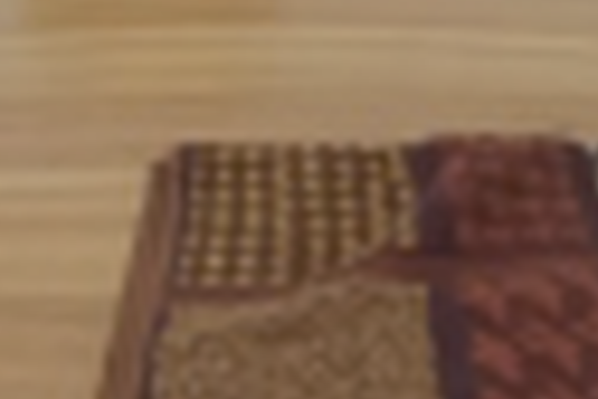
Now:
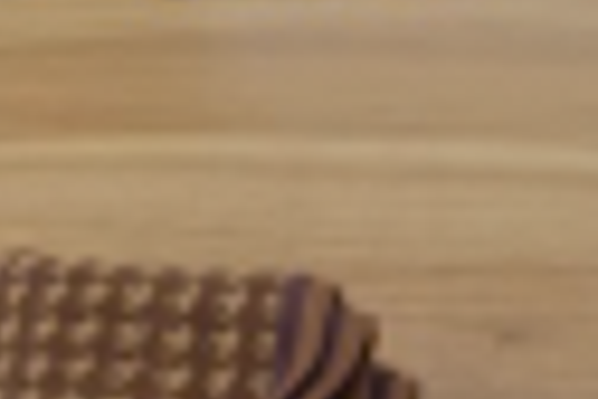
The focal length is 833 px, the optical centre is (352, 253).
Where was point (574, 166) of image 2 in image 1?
[588, 51]
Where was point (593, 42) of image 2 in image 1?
out of view
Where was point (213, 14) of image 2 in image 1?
out of view
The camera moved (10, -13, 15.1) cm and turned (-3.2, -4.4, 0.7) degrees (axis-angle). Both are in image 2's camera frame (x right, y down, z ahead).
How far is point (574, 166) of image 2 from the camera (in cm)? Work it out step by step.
Same point in image 1: (588, 51)
Lens distortion: too large to triangulate
Estimated depth ≈ 37.1 cm
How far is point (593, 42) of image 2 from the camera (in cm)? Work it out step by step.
Same point in image 1: out of view, so can't triangulate
Estimated depth ≈ 44.2 cm
